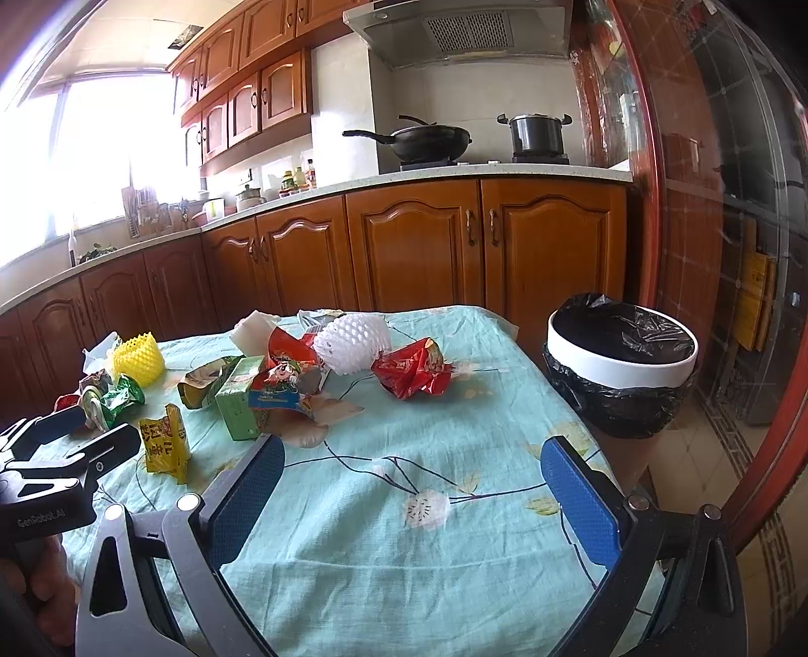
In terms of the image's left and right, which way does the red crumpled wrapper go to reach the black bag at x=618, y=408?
Right.
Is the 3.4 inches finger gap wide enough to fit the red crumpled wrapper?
Yes.
